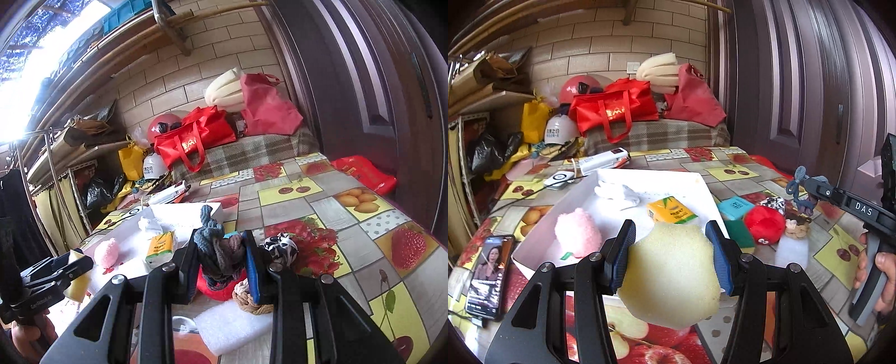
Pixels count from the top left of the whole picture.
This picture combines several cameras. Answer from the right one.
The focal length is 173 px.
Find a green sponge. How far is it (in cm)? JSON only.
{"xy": [739, 233], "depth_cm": 22.3}
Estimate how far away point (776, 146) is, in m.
0.815
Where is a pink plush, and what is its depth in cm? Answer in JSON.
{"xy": [577, 236], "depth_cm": 18.1}
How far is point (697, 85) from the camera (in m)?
0.779
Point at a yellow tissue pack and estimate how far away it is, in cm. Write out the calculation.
Position in the image: (671, 213)
Edges: (647, 207), (693, 212)
Size in the image = sqrt((693 - 647)^2 + (212 - 207)^2) = 46 px
Real size: about 7.4 cm
Depth = focal length * real size / size in the image = 173 * 7.4 / 46 = 27.8 cm
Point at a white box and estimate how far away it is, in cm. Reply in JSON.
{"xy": [627, 176], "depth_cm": 39.9}
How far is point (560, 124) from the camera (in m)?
0.724
